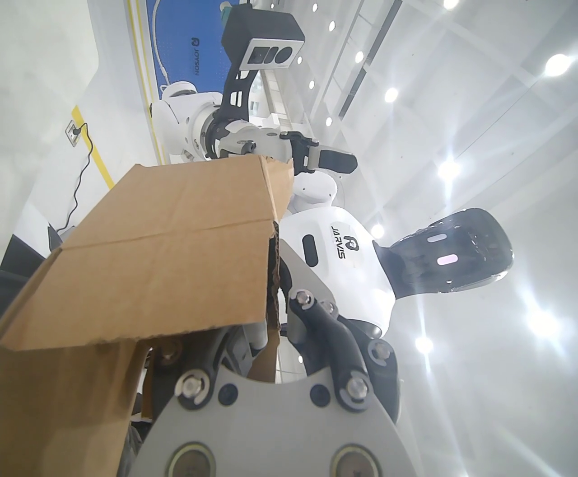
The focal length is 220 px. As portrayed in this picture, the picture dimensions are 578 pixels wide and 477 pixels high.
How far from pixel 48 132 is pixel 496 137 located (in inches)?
177.73

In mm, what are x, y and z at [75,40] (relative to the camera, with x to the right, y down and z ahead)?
(-381, -384, 355)

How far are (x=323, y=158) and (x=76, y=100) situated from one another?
0.512 m

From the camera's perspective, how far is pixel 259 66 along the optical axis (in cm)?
18.8

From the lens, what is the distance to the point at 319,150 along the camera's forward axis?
0.229 meters

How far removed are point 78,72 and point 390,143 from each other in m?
5.042

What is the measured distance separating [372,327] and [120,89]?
2692 millimetres

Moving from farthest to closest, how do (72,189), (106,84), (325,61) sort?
(325,61) > (106,84) > (72,189)

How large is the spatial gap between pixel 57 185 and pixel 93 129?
2.047ft

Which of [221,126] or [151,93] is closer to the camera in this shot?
[221,126]

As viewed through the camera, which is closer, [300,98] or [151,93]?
[151,93]

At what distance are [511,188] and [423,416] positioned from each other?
3952 millimetres

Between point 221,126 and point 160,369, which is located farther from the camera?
point 221,126

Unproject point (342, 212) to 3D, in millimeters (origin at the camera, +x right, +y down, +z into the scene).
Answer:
(144, -66, 472)

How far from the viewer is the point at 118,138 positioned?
6.302ft

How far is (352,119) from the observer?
5081 millimetres

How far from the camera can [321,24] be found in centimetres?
515.0

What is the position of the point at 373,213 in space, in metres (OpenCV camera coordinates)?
(2.118, -0.629, 4.688)

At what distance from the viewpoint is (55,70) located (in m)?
0.316

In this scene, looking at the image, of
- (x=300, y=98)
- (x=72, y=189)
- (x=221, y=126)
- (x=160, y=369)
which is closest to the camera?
(x=160, y=369)

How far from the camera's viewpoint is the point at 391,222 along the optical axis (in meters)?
4.378

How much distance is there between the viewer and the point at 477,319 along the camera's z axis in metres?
2.964

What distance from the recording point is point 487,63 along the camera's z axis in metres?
2.765
